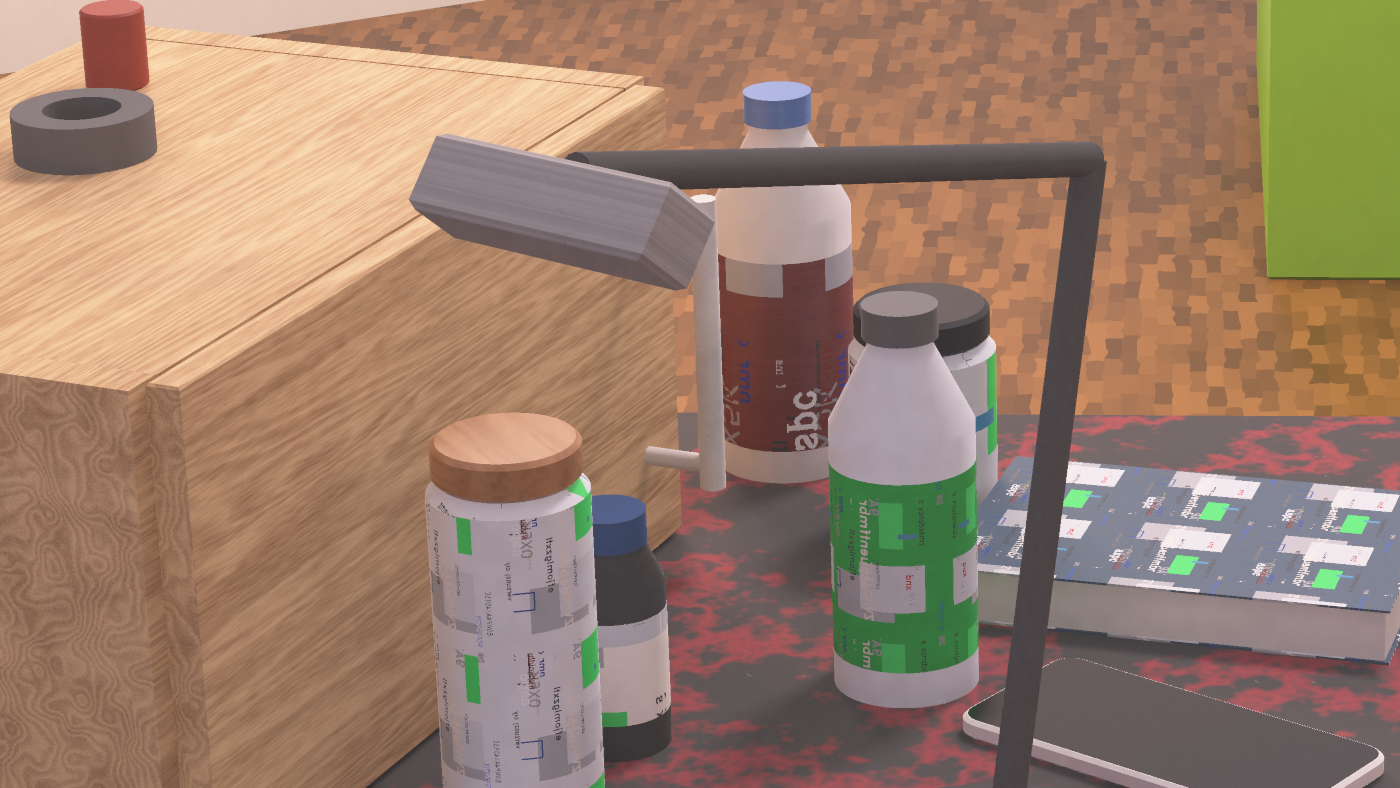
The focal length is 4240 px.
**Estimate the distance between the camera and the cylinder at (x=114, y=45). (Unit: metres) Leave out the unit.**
1.78

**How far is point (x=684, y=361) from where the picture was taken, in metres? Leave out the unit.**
3.90

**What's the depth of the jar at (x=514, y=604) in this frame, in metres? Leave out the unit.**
1.52

